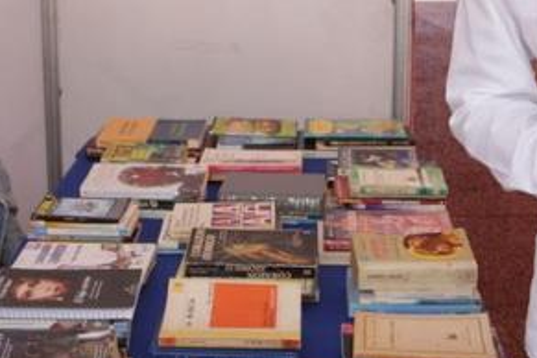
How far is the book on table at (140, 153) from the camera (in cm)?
251.2
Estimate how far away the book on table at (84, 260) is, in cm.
186.5
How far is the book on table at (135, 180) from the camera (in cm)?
229.1
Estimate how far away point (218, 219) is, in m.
2.059
